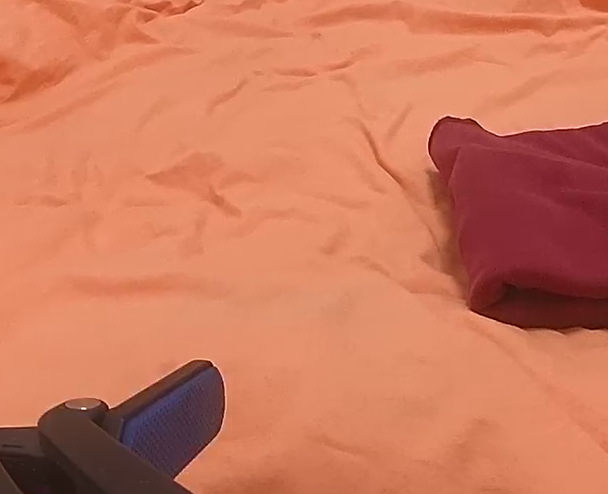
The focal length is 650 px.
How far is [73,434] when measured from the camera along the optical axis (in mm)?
88

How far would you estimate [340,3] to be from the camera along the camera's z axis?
107.3 centimetres

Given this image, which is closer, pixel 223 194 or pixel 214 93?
pixel 223 194

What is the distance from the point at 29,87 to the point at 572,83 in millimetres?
681

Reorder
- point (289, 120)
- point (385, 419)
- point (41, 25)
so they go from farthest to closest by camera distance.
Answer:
point (41, 25) > point (289, 120) > point (385, 419)

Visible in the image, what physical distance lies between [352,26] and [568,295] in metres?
0.777

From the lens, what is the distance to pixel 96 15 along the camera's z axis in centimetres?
92.5

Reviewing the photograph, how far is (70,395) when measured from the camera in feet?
0.755

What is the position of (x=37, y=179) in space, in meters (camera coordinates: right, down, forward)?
(-0.238, -0.055, 0.543)

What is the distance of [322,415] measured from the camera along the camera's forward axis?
0.738 feet

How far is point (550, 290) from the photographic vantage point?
322 millimetres

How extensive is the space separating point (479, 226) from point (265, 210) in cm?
20.3

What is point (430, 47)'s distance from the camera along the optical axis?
86.5 centimetres

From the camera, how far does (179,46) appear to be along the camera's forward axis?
0.940 metres

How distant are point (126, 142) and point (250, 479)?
0.491 m

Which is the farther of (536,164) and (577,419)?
(536,164)

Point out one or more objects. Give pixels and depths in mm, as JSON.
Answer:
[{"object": "bright orange duvet", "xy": [166, 201], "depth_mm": 547}]

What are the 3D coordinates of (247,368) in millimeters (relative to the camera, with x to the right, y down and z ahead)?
(-23, 47, 250)
